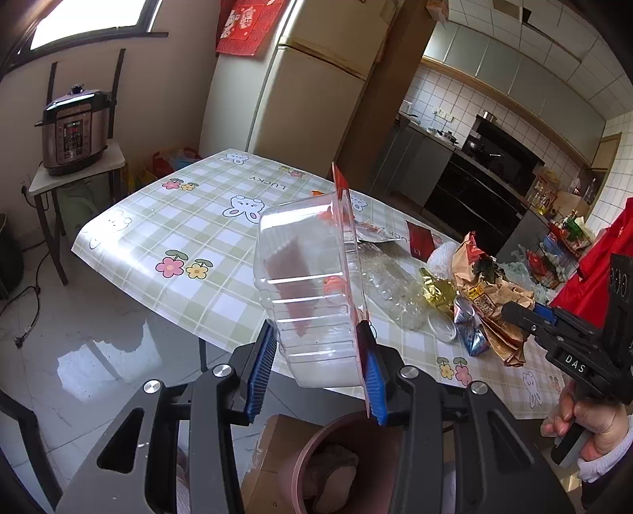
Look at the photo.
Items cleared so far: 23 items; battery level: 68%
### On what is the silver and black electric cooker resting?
The electric cooker is resting on a small stool against the wall.

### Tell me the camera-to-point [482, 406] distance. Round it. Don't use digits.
five centimetres

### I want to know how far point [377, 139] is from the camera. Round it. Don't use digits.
one hundred fifteen centimetres

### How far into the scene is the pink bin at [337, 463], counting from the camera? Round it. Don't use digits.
thirty-nine centimetres

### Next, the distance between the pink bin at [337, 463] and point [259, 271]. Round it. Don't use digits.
fifty-one centimetres

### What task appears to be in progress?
Clearing rubbish from a table

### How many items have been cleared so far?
23 items

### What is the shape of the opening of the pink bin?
The opening of the pink bin is round.

